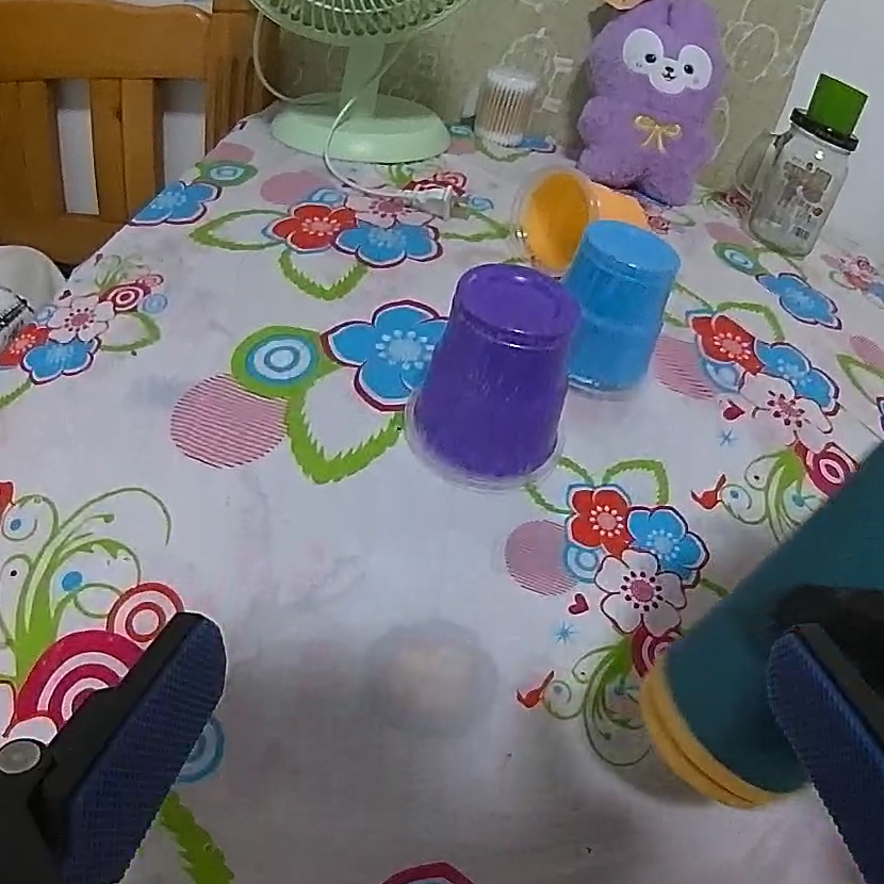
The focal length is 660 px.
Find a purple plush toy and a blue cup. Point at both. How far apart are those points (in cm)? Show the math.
Purple plush toy: pixel (654, 60), depth ~ 54.5 cm
Blue cup: pixel (619, 276), depth ~ 31.3 cm
Gap in the image plane ~ 29.6 cm
Depth gap = 54.5 - 31.3 = 23.2 cm
Straight-line distance = sqrt(gap in the image plane**2 + depth gap**2) = sqrt(29.6**2 + 23.2**2) = 37.6 cm
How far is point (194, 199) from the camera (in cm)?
43.6
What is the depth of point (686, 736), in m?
0.166
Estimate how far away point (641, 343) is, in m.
0.338
